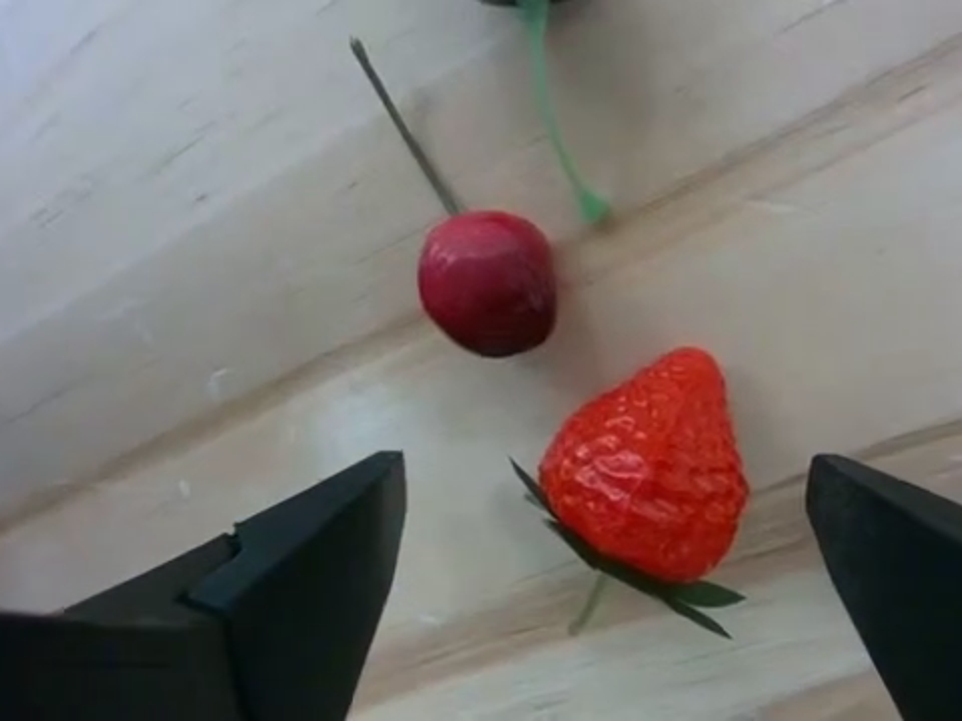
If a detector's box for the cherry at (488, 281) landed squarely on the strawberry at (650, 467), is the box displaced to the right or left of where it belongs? right
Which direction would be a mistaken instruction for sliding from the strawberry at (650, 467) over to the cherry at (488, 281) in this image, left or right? right
